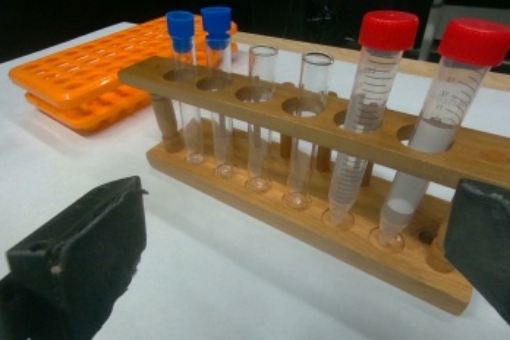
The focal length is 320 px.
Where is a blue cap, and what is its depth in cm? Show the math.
Position in the image: (180, 30)
Edges: (169, 32), (194, 30)
Size in the image = sqrt((194 - 169)^2 + (32 - 30)^2) = 25 px
Physical size: about 1.4 cm
Depth = focal length * physical size / size in the image = 320 * 1.4 / 25 = 17.9 cm
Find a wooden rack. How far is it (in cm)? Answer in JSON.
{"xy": [496, 160], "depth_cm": 12.3}
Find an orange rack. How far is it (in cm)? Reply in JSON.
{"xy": [71, 84], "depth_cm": 30.0}
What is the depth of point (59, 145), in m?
0.31
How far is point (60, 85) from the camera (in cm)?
29.6
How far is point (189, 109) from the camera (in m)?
0.22
